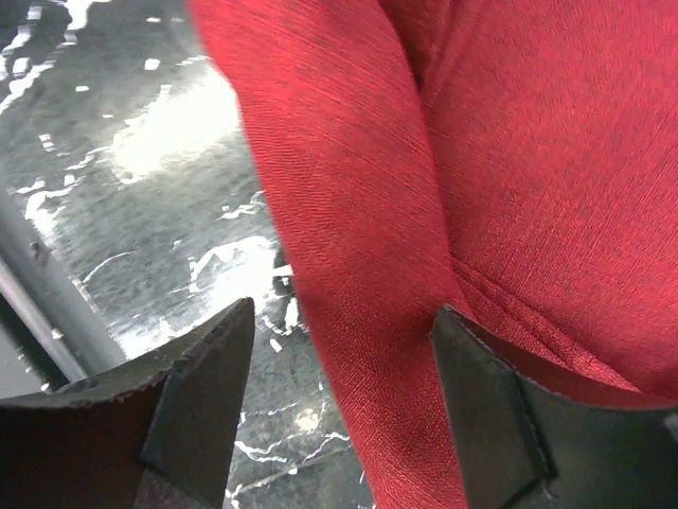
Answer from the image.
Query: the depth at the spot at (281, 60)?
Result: 4.4 in
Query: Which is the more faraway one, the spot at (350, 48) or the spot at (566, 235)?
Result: the spot at (566, 235)
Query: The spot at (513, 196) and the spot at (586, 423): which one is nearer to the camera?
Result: the spot at (586, 423)
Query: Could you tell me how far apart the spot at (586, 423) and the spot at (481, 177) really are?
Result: 4.5 in
